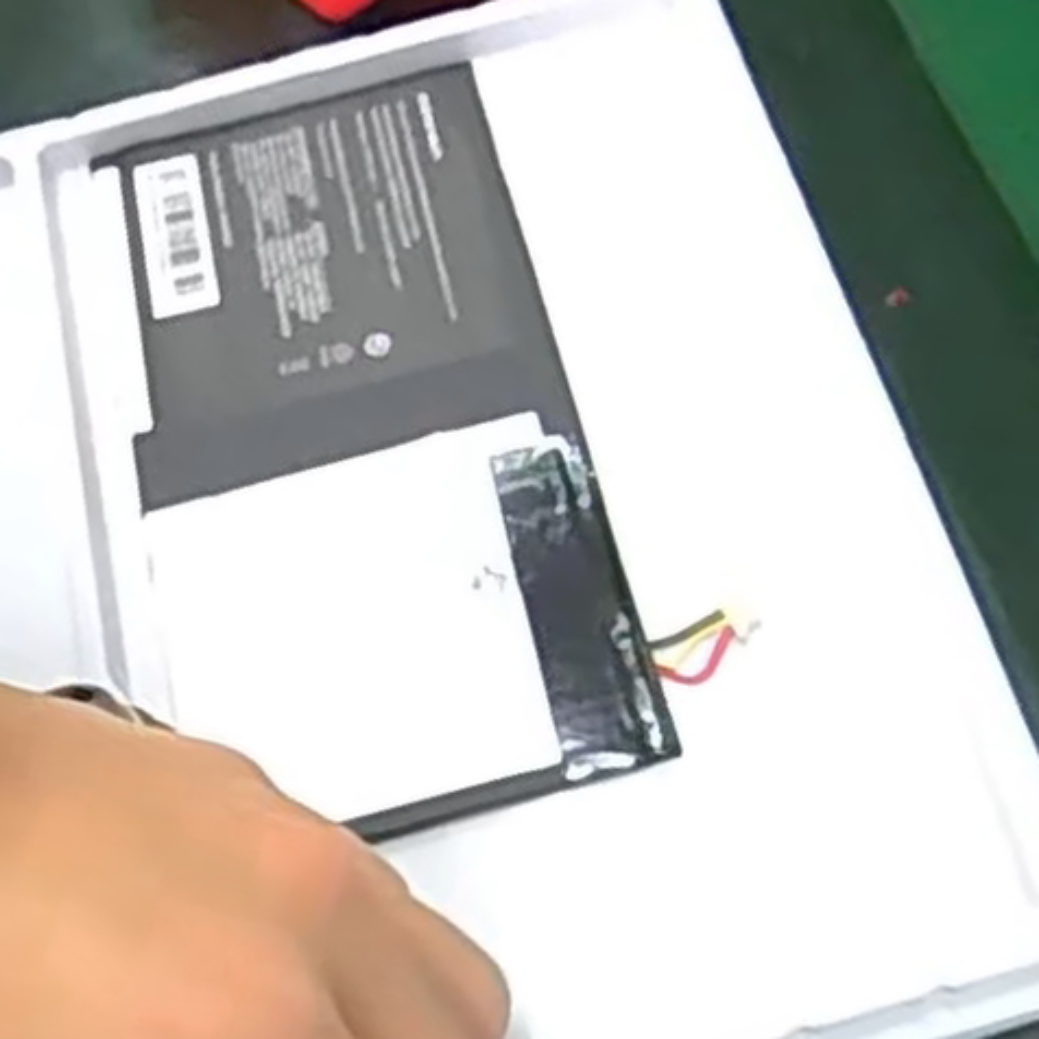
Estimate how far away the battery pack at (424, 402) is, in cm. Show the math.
Edges: (262, 117), (454, 819)
Real size ~ 15.2 cm
Size in pixels = sqrt((454 - 262)**2 + (819 - 117)**2) = 728 px
Focal length ~ 1610 px
Depth = focal length * real size / size in pixels = 1610 * 15.2 / 728 = 33.6 cm
